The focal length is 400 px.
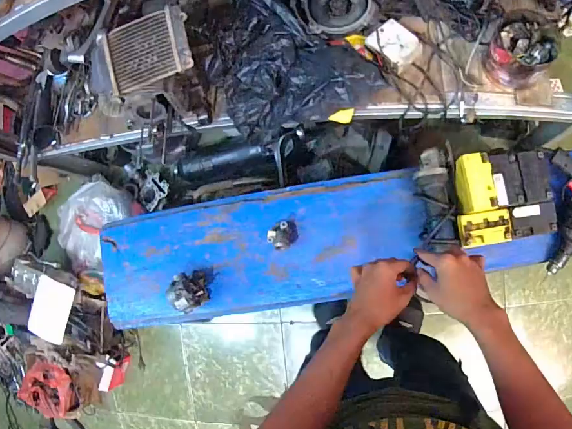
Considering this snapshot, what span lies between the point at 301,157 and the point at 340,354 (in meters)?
0.858

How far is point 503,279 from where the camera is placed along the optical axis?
3.911ft

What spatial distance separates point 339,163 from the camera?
3.925 ft

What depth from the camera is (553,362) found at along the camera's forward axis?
113.1 centimetres

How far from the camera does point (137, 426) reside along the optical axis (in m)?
1.430

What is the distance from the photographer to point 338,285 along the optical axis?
34.18 inches

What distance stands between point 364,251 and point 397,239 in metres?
0.079

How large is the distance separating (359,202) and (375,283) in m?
0.374

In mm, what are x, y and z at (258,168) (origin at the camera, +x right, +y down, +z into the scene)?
(-93, -153, 1330)

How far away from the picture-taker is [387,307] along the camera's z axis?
1.631ft

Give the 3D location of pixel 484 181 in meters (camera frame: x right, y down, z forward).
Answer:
(0.387, -0.069, 0.715)

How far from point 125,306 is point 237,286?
0.319 m

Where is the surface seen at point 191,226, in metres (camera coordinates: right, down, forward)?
(-0.231, 0.026, 0.948)

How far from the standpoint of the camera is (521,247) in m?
0.742

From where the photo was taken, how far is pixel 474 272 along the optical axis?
47.8 cm

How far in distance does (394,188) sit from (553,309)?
871 millimetres

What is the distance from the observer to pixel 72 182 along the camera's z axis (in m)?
1.541

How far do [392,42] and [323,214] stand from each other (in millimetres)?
421
